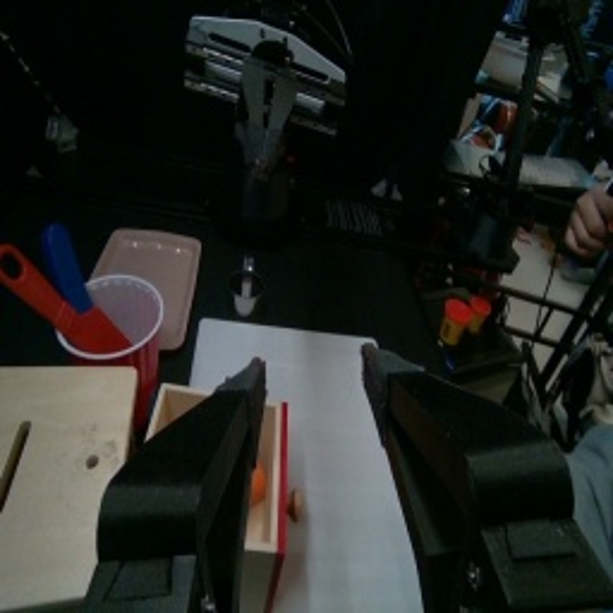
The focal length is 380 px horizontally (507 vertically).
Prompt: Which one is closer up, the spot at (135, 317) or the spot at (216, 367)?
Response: the spot at (135, 317)

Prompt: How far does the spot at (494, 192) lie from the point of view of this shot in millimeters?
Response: 730 mm

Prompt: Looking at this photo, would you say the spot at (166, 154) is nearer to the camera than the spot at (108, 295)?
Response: no

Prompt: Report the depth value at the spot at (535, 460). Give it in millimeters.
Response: 73 mm

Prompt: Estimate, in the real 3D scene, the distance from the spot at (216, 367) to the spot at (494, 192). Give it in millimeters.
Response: 591 mm

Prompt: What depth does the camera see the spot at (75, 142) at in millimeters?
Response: 727 mm

